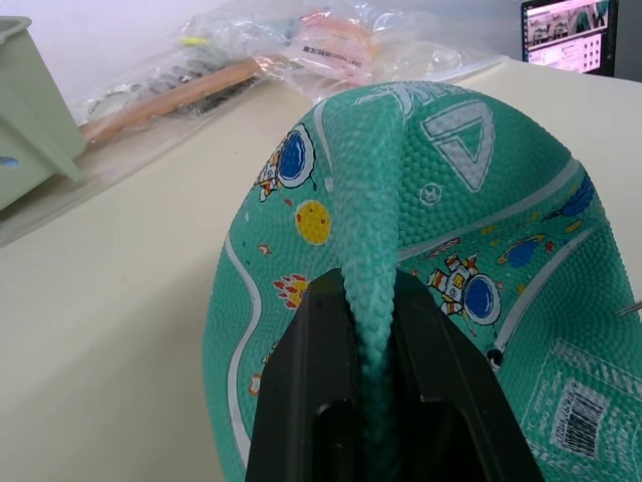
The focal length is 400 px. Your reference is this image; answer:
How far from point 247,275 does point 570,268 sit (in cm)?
11.8

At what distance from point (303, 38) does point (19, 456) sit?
49.0 centimetres

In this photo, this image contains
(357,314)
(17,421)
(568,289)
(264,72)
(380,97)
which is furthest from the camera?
(264,72)

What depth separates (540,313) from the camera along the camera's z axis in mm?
146

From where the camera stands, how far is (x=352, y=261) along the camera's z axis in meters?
0.071

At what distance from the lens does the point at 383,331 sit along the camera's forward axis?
6.7 cm

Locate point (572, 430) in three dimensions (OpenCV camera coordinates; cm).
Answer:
(8.4, 6.3, 13.0)

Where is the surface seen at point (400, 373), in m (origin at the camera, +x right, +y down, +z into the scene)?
(0.013, 0.021, 0.062)

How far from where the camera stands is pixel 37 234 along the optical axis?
1.010 feet

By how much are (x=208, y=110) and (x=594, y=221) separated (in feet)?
1.282

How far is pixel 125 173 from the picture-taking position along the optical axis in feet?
1.194

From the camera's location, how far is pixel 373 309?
0.067 m

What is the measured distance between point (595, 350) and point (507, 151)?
0.267ft

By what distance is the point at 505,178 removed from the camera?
0.389 feet

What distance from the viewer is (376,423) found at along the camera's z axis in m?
0.064

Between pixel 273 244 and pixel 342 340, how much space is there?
6.2 centimetres

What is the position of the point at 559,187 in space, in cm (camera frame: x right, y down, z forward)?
(7.9, -1.7, 13.1)

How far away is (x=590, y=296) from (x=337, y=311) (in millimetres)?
124

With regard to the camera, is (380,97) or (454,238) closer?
(380,97)

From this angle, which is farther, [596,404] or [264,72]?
[264,72]

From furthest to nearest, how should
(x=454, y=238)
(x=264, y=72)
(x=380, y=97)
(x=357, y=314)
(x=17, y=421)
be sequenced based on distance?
1. (x=264, y=72)
2. (x=17, y=421)
3. (x=454, y=238)
4. (x=380, y=97)
5. (x=357, y=314)

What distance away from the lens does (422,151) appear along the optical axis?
0.333ft

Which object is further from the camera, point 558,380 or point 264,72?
point 264,72
